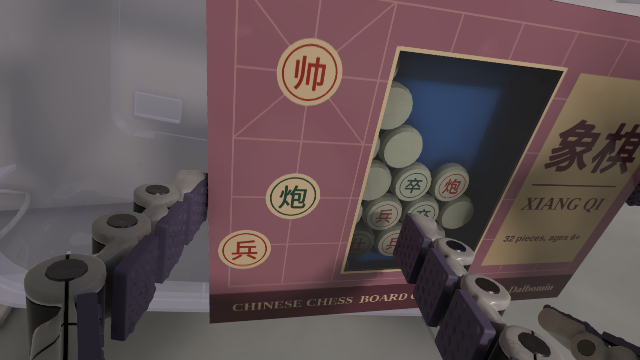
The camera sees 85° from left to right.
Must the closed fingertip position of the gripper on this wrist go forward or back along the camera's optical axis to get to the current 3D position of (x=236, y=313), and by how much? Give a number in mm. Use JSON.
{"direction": "forward", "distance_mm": 35}

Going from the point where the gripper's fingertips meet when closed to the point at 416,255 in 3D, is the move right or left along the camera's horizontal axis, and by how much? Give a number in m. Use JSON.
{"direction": "right", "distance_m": 0.044}

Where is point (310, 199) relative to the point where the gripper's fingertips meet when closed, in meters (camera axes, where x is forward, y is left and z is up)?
(0.006, -0.001, 0.012)

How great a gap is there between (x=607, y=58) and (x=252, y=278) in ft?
0.603

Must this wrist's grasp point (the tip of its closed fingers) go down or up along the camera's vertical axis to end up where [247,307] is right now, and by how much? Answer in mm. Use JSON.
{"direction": "down", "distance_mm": 46}

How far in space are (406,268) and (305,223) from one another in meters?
0.048

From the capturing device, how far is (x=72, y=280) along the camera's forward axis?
76mm

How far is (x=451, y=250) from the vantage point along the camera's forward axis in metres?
0.132

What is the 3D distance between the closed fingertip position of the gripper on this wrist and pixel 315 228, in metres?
0.016

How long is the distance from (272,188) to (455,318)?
0.083m

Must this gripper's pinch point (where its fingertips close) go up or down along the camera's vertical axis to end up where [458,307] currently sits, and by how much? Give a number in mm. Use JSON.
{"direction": "down", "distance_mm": 18}

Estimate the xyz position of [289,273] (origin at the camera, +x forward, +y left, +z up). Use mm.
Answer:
(176, 15, -47)

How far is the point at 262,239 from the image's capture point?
0.528ft

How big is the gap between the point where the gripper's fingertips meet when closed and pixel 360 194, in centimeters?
2.9

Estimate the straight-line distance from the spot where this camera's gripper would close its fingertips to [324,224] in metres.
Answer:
0.017

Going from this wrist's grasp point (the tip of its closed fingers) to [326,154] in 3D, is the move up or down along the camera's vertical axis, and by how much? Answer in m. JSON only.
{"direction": "up", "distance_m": 0.031}

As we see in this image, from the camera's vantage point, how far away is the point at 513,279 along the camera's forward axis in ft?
0.716

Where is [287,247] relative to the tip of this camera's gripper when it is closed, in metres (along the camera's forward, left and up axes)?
(0.018, 0.010, -0.012)

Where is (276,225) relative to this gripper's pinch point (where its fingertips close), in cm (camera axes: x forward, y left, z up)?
(1.0, 1.4, 0.0)

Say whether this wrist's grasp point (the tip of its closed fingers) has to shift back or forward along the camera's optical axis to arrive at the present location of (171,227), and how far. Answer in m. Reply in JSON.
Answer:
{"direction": "back", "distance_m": 0.039}
